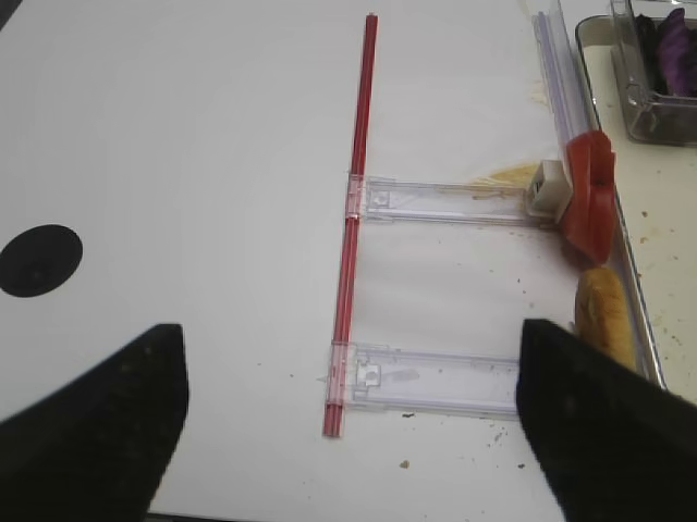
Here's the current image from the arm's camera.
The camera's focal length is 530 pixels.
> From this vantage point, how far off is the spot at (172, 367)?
11.1 cm.
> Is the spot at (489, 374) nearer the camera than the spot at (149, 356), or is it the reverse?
The spot at (149, 356).
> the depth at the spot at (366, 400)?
32.3 cm.
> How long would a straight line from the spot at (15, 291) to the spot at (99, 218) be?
7.5 cm.
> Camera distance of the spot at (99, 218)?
40.4 cm.
